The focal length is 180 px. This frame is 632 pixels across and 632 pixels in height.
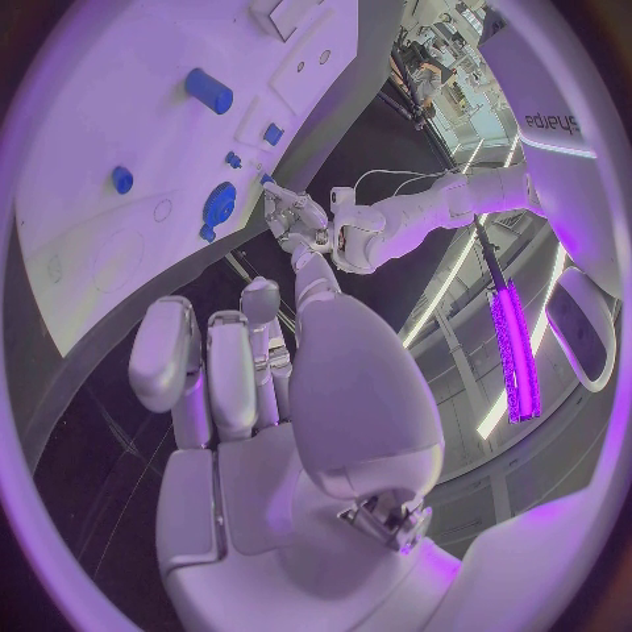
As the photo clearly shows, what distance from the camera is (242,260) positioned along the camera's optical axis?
935mm

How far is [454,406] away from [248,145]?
325.1 cm

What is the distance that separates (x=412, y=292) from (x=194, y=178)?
1456mm

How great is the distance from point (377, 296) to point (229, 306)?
38.34 inches

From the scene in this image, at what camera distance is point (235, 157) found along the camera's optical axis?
0.18 metres

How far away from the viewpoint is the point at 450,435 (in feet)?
6.39

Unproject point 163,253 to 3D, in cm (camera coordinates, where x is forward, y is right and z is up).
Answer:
(17.8, -19.0, 6.5)

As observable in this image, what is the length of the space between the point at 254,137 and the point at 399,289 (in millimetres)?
1295

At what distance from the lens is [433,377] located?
2525 mm

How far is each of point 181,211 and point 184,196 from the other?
0.055ft

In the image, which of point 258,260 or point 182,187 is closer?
point 182,187

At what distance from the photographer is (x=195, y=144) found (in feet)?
0.39

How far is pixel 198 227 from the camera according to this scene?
221 mm

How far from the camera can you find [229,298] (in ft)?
2.71

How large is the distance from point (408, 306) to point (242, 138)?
4.639 feet

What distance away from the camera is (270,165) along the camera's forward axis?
0.29 metres

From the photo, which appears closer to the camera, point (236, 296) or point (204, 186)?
point (204, 186)

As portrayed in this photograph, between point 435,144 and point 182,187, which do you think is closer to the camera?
point 182,187

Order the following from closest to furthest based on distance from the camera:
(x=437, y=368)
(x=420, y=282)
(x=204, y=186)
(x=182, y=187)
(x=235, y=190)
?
(x=182, y=187), (x=204, y=186), (x=235, y=190), (x=420, y=282), (x=437, y=368)

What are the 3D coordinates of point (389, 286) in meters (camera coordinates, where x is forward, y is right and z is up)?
(1.221, 0.581, 0.173)

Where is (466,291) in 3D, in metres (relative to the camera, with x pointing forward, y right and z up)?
(2.653, 3.059, 0.376)

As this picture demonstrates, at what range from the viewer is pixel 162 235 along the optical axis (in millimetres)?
157

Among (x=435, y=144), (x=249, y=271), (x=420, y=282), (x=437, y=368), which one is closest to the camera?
(x=435, y=144)
